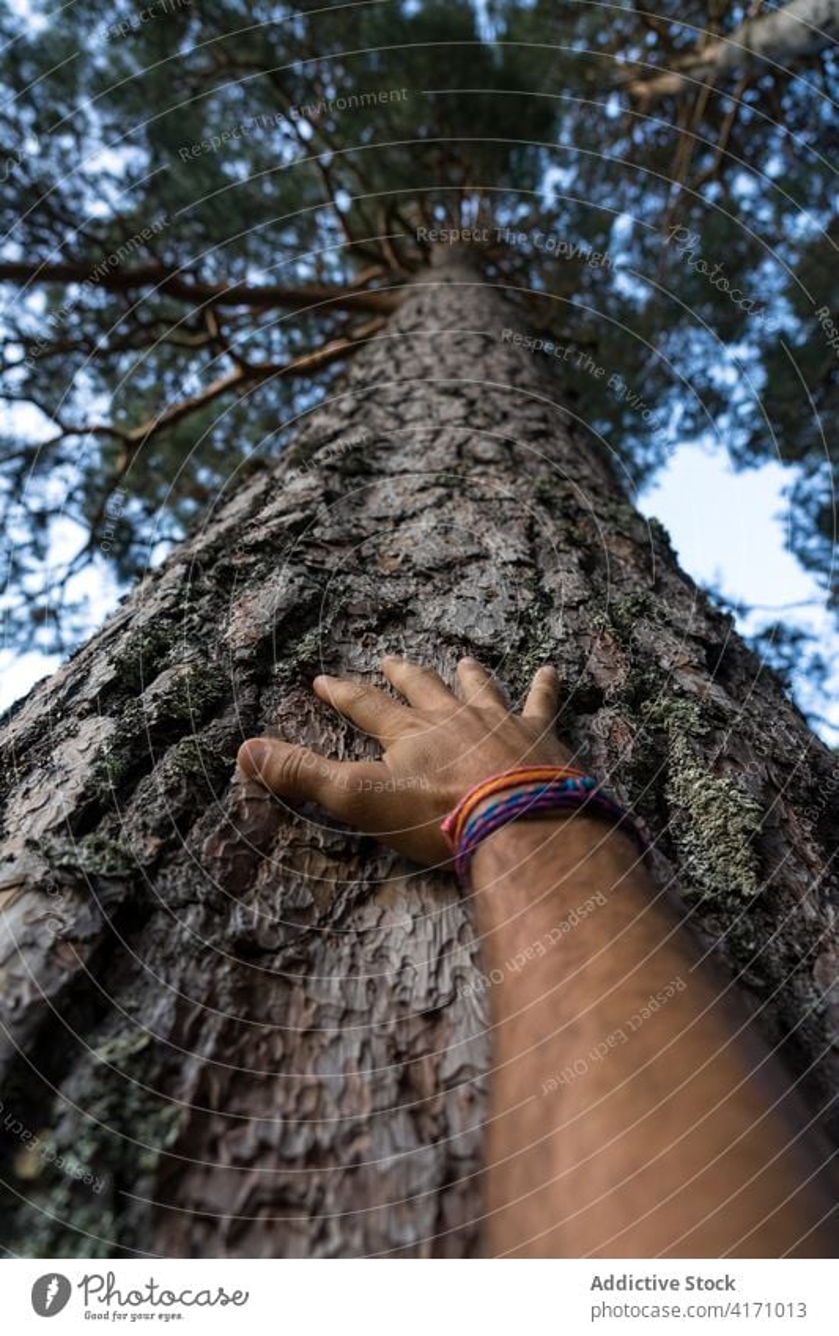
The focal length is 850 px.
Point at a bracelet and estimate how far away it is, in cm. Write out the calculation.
Location: (526, 804)
Endpoints: (443, 822), (606, 793)
Span in pixels = √((606 − 443)² + (822 − 793)²) = 166 px
True span ≈ 6.5 cm
Depth = focal length × true span ÷ span in pixels = 850 × 6.5 ÷ 166 = 33.3 cm
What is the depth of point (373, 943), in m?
0.309
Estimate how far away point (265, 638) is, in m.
0.427
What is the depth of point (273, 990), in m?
0.290
